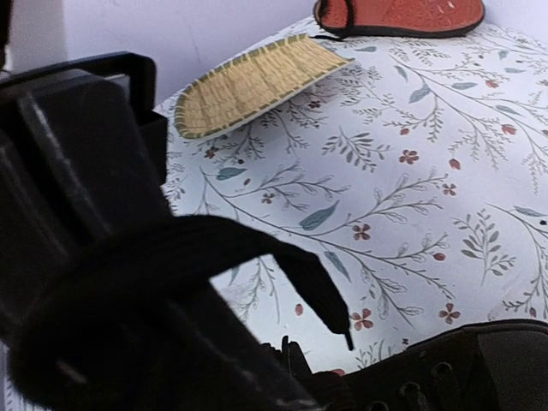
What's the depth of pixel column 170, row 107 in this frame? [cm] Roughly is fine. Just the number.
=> 44
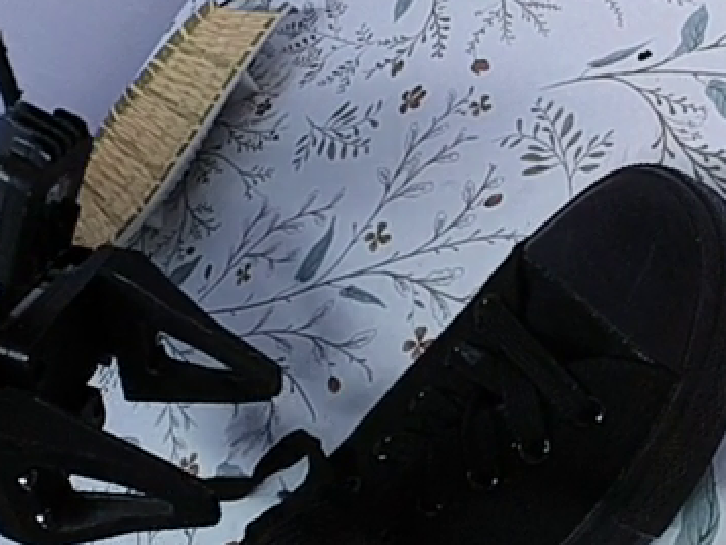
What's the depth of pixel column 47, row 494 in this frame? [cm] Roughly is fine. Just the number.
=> 21
